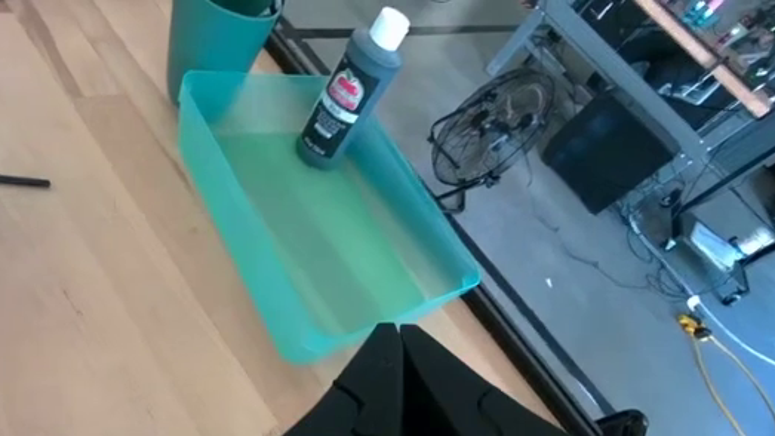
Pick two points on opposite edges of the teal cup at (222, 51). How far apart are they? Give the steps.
Physical size ≈ 7.6 cm
Opposite edges: (169, 51), (260, 51)
Size in pixels = 260 - 169 = 91 px
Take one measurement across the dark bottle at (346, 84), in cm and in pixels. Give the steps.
Physical size ≈ 4.7 cm
Opposite edges: (330, 76), (376, 100)
Size in pixels = √((376 - 330)² + (100 - 76)²) = 52 px
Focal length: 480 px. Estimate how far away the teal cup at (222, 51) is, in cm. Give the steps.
Distance = focal length · physical size / size in pixels = 480 · 7.6 / 91 = 40.1 cm
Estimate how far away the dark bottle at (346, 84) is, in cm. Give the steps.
Distance = focal length · physical size / size in pixels = 480 · 4.7 / 52 = 43.4 cm
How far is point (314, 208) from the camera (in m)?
0.467
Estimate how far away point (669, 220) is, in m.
2.927
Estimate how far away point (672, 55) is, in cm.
261.0
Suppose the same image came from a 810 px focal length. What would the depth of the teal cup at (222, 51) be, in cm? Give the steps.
Distance = focal length · physical size / size in pixels = 810 · 7.6 / 91 = 67.6 cm
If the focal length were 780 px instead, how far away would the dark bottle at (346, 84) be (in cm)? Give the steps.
Distance = focal length · physical size / size in pixels = 780 · 4.7 / 52 = 70.5 cm
